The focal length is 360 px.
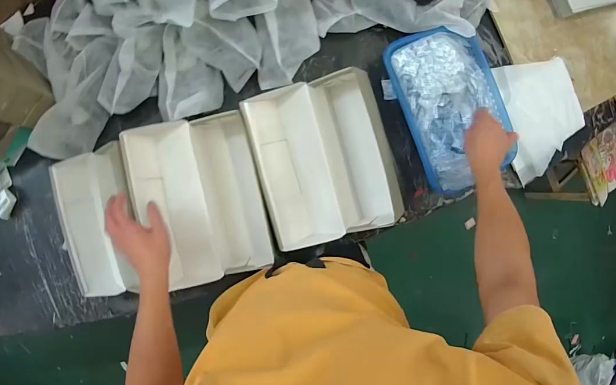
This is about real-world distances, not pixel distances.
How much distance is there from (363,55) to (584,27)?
76.9 cm

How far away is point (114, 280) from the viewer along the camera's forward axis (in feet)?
2.39

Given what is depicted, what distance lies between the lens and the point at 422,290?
1.55 meters

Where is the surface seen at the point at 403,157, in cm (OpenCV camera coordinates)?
(21.3, -7.5, 77.0)

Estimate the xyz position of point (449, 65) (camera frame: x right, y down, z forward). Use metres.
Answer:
(0.290, -0.251, 0.650)

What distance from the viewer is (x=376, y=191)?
2.530ft

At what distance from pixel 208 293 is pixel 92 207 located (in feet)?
1.08

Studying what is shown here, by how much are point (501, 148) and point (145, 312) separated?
0.65 m

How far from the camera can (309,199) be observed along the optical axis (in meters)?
0.74

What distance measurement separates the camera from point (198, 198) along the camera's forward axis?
66.5 centimetres

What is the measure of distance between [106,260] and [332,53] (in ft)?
2.33

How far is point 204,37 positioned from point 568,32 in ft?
3.33

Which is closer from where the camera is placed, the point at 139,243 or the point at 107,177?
the point at 139,243

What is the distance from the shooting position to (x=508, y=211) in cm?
48.3

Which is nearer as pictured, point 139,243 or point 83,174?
point 139,243

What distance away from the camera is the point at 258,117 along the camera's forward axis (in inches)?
27.71

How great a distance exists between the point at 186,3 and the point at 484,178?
0.62 metres

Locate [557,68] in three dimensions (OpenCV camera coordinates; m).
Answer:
(0.674, -0.308, 0.740)

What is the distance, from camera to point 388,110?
30.18 inches

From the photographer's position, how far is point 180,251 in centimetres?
69.3
